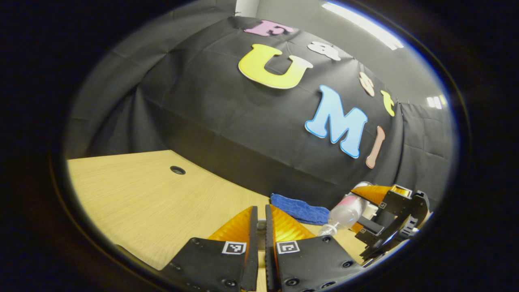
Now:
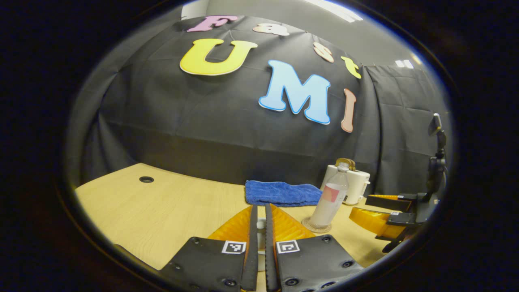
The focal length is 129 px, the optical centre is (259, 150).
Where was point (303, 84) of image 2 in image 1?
[345, 115]
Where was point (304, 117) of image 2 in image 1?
[339, 147]
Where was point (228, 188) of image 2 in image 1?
[255, 197]
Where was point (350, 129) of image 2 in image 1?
[372, 166]
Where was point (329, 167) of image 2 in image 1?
[345, 196]
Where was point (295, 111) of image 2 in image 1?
[333, 140]
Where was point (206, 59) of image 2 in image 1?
[265, 68]
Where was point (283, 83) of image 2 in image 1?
[329, 111]
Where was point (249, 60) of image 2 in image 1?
[303, 80]
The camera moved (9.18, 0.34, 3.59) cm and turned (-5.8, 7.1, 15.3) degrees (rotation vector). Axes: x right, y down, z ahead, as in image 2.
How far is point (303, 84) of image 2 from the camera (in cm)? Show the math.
Match in image 1: (345, 115)
Lens distortion: too large to triangulate
Depth by eye: about 54.0 cm
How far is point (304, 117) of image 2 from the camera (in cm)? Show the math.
Match in image 1: (339, 147)
Lens distortion: too large to triangulate
Depth by eye: about 55.7 cm
